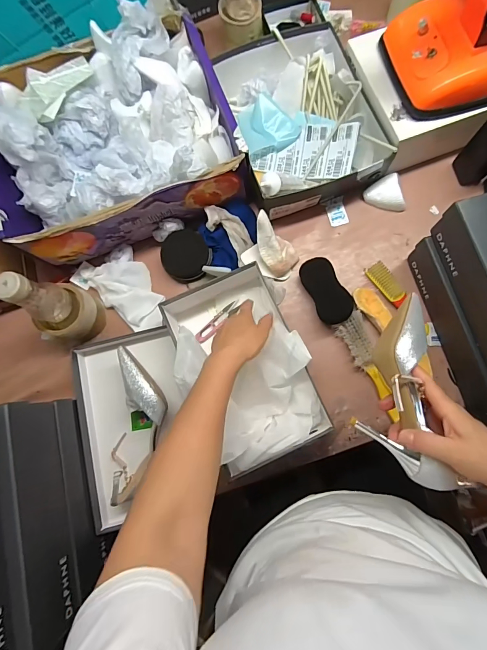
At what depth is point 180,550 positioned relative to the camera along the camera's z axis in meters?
0.328

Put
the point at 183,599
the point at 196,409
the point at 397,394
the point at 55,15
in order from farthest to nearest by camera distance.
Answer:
the point at 55,15
the point at 196,409
the point at 397,394
the point at 183,599

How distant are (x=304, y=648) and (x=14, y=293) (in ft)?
1.674

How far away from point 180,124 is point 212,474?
21.34 inches

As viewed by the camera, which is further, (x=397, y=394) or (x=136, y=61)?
(x=136, y=61)

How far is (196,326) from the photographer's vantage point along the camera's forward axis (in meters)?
0.643

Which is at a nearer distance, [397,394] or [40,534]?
[397,394]

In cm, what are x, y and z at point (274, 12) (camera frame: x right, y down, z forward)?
(6.9, -66.2, 70.1)

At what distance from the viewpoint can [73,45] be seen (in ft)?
1.966

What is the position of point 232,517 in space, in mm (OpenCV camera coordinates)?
(-21, 481, 894)

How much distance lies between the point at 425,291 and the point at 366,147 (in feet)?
1.001

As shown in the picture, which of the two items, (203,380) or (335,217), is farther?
(335,217)

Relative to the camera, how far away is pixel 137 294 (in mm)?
648

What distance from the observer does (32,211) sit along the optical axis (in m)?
0.629

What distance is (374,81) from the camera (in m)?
0.570

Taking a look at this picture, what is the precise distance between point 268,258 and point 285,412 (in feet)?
0.883

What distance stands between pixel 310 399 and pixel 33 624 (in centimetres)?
43.1

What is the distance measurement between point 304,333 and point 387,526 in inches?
12.95

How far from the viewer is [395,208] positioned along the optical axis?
63.3 cm

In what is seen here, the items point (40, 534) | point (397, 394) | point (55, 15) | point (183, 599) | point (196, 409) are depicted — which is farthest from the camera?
point (55, 15)

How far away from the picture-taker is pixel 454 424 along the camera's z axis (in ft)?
1.107

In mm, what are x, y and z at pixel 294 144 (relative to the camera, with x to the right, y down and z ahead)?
(104, -357, 658)

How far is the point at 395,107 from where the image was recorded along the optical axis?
0.559m
